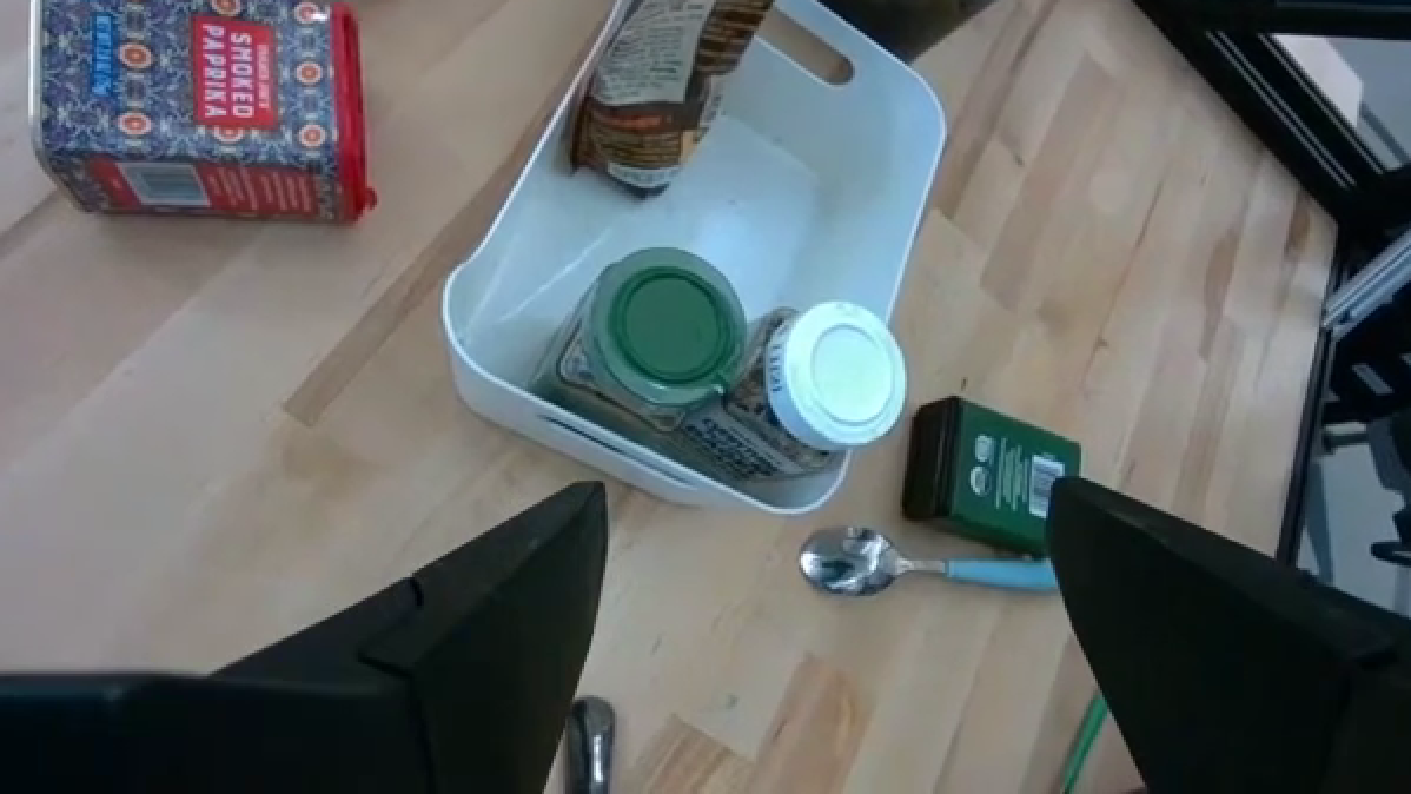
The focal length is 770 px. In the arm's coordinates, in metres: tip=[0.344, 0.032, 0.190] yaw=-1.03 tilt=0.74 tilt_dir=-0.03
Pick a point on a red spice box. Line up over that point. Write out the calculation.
Red spice box: pixel (203, 90)
Where the gripper would land: (549, 552)
Error right in the picture ≈ -0.122 m
Error up in the picture ≈ 0.134 m
Picture right, in the arm's axes = (cos(yaw), sin(yaw)) = (cos(-1.03), sin(-1.03)) = (0.515, -0.857)
Picture up, in the arm's axes = (-sin(yaw), cos(yaw)) = (0.857, 0.515)
Move = error right × picture right + error up × picture up = -0.122 × (0.515, -0.857) + 0.134 × (0.857, 0.515) = (0.052, 0.174) m
Goal = tip + move = (0.344, 0.032) + (0.052, 0.174) = (0.396, 0.206) m
Length of the move = √(0.052² + 0.174²) = 0.182 m
Lined up already (within 0.02 m)? 0.182 ≥ 0.02, so no
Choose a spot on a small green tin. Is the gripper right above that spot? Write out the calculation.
Small green tin: pixel (995, 470)
Where the gripper would land: (549, 552)
Error right in the picture ≈ 0.195 m
Error up in the picture ≈ 0.038 m
Picture right, in the arm's axes = (cos(yaw), sin(yaw)) = (cos(-1.03), sin(-1.03)) = (0.515, -0.857)
Picture up, in the arm's axes = (-sin(yaw), cos(yaw)) = (0.857, 0.515)
Move = error right × picture right + error up × picture up = 0.195 × (0.515, -0.857) + 0.038 × (0.857, 0.515) = (0.133, -0.148) m
Goal = tip + move = (0.344, 0.032) + (0.133, -0.148) = (0.477, -0.116) m
Length of the move = √(0.133² + (-0.148)²) = 0.199 m
Lined up (within 0.02 m)? 0.199 ≥ 0.02, so no
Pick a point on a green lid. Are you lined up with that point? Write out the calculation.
Green lid: pixel (677, 321)
Where the gripper would land: (549, 552)
Error right in the picture ≈ 0.009 m
Error up in the picture ≈ 0.058 m
Picture right, in the arm's axes = (cos(yaw), sin(yaw)) = (cos(-1.03), sin(-1.03)) = (0.515, -0.857)
Picture up, in the arm's axes = (-sin(yaw), cos(yaw)) = (0.857, 0.515)
Move = error right × picture right + error up × picture up = 0.009 × (0.515, -0.857) + 0.058 × (0.857, 0.515) = (0.054, 0.022) m
Goal = tip + move = (0.344, 0.032) + (0.054, 0.022) = (0.398, 0.054) m
Length of the move = √(0.054² + 0.022²) = 0.058 m
Lined up (within 0.02 m)? 0.058 ≥ 0.02, so no
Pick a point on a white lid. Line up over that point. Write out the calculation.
White lid: pixel (842, 371)
Where the gripper would land: (549, 552)
Error right in the picture ≈ 0.060 m
Error up in the picture ≈ 0.050 m
Picture right, in the arm's axes = (cos(yaw), sin(yaw)) = (cos(-1.03), sin(-1.03)) = (0.515, -0.857)
Picture up, in the arm's axes = (-sin(yaw), cos(yaw)) = (0.857, 0.515)
Move = error right × picture right + error up × picture up = 0.060 × (0.515, -0.857) + 0.050 × (0.857, 0.515) = (0.074, -0.026) m
Goal = tip + move = (0.344, 0.032) + (0.074, -0.026) = (0.418, 0.006) m
Length of the move = √(0.074² + (-0.026)²) = 0.078 m
Lined up already (within 0.02 m)? 0.078 ≥ 0.02, so no
